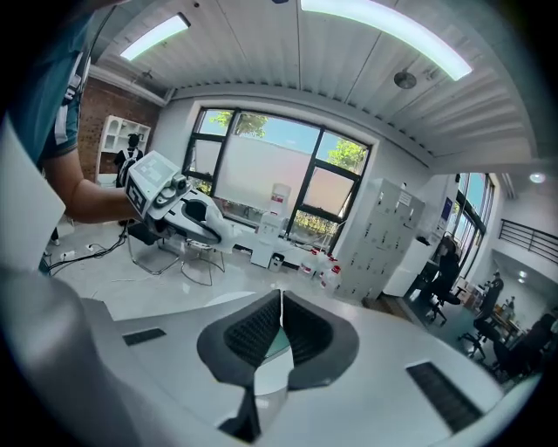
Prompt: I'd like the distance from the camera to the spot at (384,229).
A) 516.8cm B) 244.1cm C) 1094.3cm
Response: B

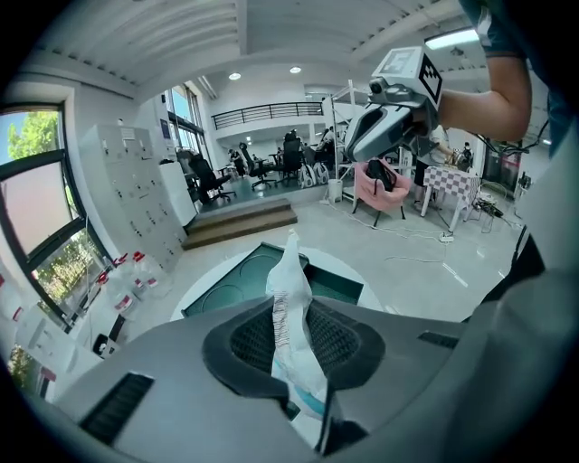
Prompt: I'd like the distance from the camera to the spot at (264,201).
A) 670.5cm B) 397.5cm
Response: B

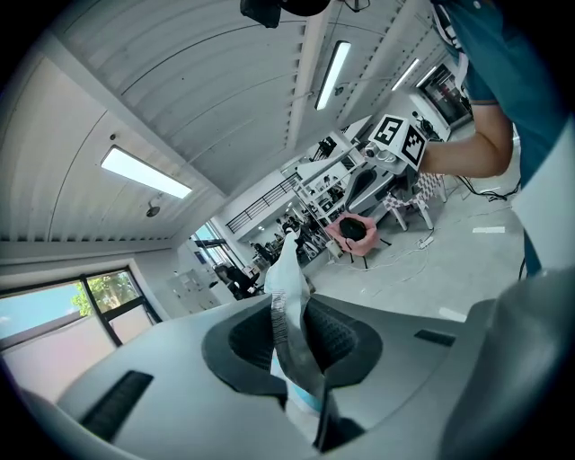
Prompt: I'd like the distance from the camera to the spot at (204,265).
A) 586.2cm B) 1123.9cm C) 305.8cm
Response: A

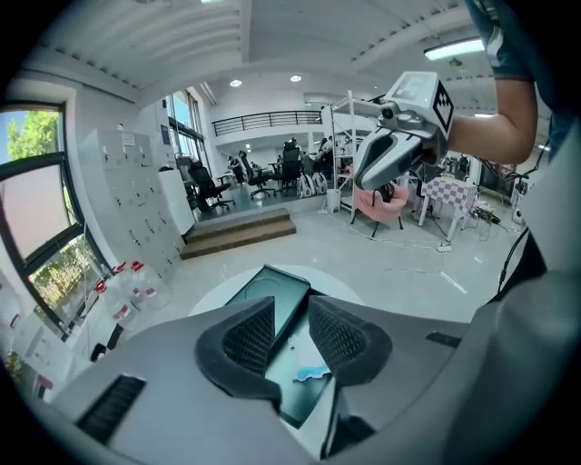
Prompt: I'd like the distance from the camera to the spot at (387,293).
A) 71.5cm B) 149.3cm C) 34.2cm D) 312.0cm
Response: B

